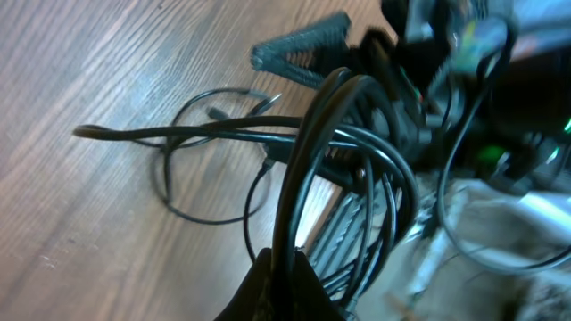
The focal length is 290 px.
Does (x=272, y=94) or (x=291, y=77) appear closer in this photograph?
(x=291, y=77)

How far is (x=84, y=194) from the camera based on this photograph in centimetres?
33.0

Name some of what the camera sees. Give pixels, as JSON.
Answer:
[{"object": "cables", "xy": [348, 134]}]

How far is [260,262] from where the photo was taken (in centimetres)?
8.1

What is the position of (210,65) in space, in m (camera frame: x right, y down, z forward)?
(-0.098, -0.123, 0.371)

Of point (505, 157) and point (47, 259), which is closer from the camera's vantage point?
point (505, 157)

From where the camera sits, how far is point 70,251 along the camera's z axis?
32.9 centimetres

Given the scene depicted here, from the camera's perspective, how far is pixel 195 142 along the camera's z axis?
370 millimetres

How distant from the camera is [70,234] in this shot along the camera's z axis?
1.075ft

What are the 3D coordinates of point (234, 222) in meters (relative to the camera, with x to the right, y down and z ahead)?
(-0.071, 0.083, 0.392)

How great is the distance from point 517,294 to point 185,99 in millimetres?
2472

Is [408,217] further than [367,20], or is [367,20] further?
[367,20]

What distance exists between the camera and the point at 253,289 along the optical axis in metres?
0.066

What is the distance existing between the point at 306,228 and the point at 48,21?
39.9 cm

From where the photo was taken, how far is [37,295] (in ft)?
1.050

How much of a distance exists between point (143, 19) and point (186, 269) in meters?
0.314

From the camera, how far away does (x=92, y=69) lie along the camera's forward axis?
1.073ft

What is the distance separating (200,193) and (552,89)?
348 mm
